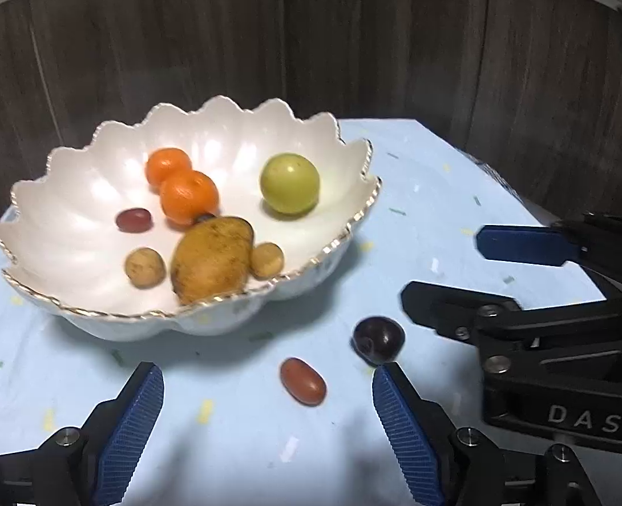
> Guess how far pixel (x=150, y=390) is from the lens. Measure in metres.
0.095 m
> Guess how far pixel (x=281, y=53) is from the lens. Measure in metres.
0.612 m
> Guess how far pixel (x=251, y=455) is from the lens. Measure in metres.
0.148 m
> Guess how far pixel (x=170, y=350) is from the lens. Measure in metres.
0.192 m
